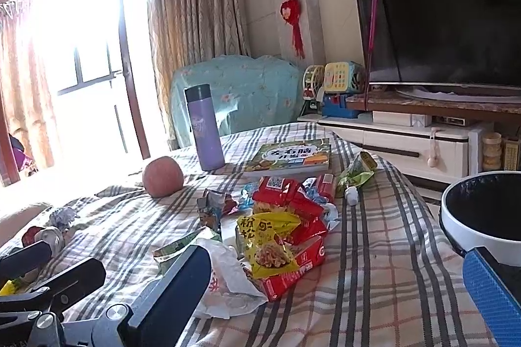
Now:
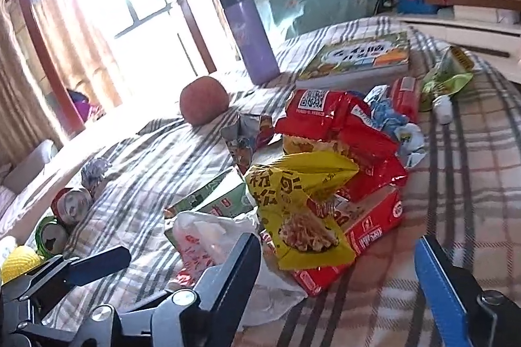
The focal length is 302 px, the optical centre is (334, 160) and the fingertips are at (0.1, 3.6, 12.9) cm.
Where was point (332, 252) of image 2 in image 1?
[286, 267]
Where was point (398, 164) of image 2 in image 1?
[322, 225]
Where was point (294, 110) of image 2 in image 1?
[263, 187]
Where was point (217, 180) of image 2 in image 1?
[191, 236]
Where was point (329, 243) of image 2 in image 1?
[285, 262]
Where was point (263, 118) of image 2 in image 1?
[226, 195]
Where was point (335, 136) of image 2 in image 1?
[287, 204]
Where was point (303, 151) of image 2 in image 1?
[267, 212]
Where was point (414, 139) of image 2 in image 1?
[331, 213]
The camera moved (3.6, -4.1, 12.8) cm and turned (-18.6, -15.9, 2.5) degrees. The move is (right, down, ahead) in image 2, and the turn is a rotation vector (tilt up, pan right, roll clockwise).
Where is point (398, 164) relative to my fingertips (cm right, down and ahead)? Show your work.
Same point in image 1: (322, 225)
Lens distortion: small
Corrected for the turn = (322, 225) rotated by (18.6, 15.9, -2.5) degrees = (408, 124)
Shift in y = 124 - 164 = -40 px
Pixels from centre = 124 - 160 = -36 px
Depth = (focal length * move down - pixels from centre * move ahead) / shift = (302 * (-4.1) - (-36) * 12.8) / (-40) = (-1238.2 - (-460.8)) / (-40) = -777.4 / (-40) = 19.4 cm
Right of the camera = (x - centre x) * depth / focal length = (398 - 334) * 19.4 / 302 = 4.1 cm
Down from the camera = (y - centre y) * depth / focal length = (164 - 160) * 19.4 / 302 = 0.3 cm
Offset = (right, down, depth) - fingertips = (4.1, 0.3, 19.4) - (0.1, 3.6, 12.9) = (4.0, -3.3, 6.5) cm
Would closing now pinch that exact spot? no
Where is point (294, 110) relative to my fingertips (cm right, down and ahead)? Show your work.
Same point in image 1: (263, 187)
Lens distortion: small
Corrected for the turn = (263, 187) rotated by (18.6, 15.9, -2.5) degrees = (347, 89)
Shift in x = 347 - 294 = 53 px
Pixels from centre = 347 - 334 = 13 px
Depth = (focal length * move right - pixels from centre * move ahead) / shift = (302 * 3.6 - 13 * 12.8) / 53 = (1087.2 - 166.4) / 53 = 920.8 / 53 = 17.4 cm
Right of the camera = (x - centre x) * depth / focal length = (294 - 334) * 17.4 / 302 = -2.3 cm
Down from the camera = (y - centre y) * depth / focal length = (110 - 160) * 17.4 / 302 = -2.9 cm
Offset = (right, down, depth) - fingertips = (-2.3, -2.9, 17.4) - (0.1, 3.6, 12.9) = (-2.4, -6.5, 4.5) cm
Would closing now pinch that exact spot? no
